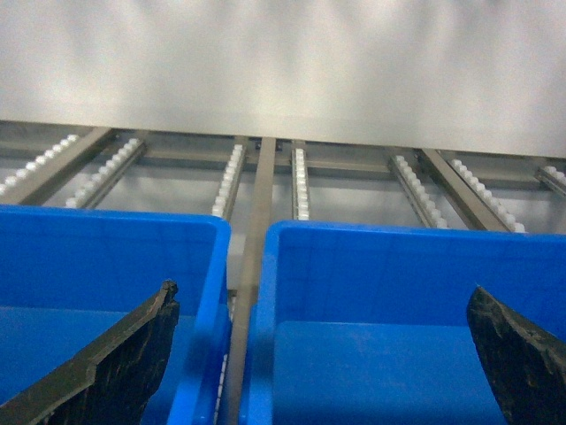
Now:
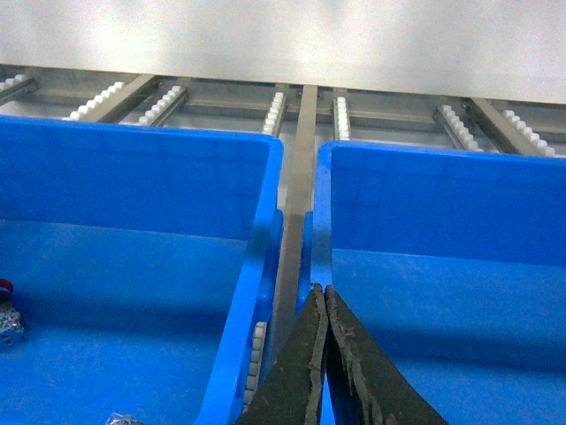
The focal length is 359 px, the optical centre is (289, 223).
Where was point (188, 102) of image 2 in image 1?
[146, 154]
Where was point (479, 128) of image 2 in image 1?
[430, 178]
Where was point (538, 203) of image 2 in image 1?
[481, 273]
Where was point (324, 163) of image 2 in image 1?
[270, 250]
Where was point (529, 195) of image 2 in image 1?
[472, 266]
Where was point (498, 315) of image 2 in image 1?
[452, 386]
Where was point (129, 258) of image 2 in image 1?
[70, 343]
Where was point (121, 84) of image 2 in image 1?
[75, 137]
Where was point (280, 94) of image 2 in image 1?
[239, 146]
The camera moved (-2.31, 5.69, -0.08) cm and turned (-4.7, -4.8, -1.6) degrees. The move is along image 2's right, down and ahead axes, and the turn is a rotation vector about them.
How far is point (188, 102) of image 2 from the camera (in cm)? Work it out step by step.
Match in image 1: (146, 154)
Lens distortion: small
With the camera's turn undone = (146, 154) rotated by (4.7, 4.8, 1.6) degrees = (180, 122)
Disparity in y = 122 - 102 = 20 px
Pixels from centre = 122 - 223 = -101 px
Depth = (focal length · move down - pixels from centre · move ahead) / disparity = (359 · 5.69 - (-101) · (-0.08)) / 20 = (2042.71 - 8.08) / 20 = 2034.63 / 20 = 101.7 cm
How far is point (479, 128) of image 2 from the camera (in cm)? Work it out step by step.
Match in image 1: (430, 178)
Lens distortion: small
With the camera's turn undone = (430, 178) rotated by (4.7, 4.8, 1.6) degrees = (470, 150)
Disparity in y = 150 - 128 = 22 px
Pixels from centre = 150 - 223 = -73 px
Depth = (focal length · move down - pixels from centre · move ahead) / disparity = (359 · 5.69 - (-73) · (-0.08)) / 22 = (2042.71 - 5.84) / 22 = 2036.87 / 22 = 92.6 cm
